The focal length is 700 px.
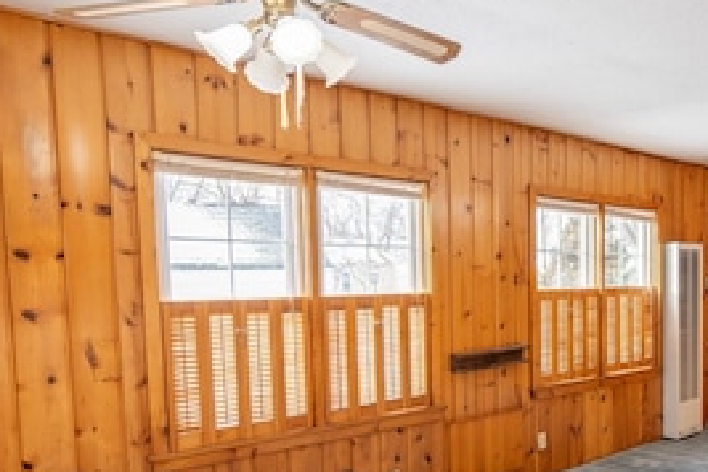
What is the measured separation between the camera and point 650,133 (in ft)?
15.2

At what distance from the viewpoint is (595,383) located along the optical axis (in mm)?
4770

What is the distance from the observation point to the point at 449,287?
4117 mm

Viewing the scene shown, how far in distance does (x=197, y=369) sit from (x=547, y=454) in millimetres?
2450

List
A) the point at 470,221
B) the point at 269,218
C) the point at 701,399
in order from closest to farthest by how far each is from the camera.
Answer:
the point at 269,218 < the point at 470,221 < the point at 701,399

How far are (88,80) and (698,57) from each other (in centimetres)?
258

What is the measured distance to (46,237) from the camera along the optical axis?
3105 mm

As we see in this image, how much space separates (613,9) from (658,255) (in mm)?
3229

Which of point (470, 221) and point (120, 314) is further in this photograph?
point (470, 221)

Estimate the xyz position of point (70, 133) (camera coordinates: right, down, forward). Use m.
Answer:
(-1.05, -0.36, 3.19)

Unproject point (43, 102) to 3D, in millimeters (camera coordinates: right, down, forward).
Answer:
(-1117, -475, 3157)

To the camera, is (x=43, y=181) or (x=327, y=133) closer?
(x=43, y=181)

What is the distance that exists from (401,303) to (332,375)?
564 mm

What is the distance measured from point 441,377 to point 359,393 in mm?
570

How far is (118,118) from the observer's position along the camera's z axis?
328 cm

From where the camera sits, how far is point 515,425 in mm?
4326

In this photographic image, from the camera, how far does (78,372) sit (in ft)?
10.2

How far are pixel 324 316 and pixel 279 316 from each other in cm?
24

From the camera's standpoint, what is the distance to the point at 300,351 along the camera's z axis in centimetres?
356

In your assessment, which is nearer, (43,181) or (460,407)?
(43,181)

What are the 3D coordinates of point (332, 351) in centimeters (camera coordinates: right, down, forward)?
(-8, 60, 364)

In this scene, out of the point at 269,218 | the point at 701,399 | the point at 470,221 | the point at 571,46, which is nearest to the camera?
the point at 571,46

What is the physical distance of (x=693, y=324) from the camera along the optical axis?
5298 millimetres
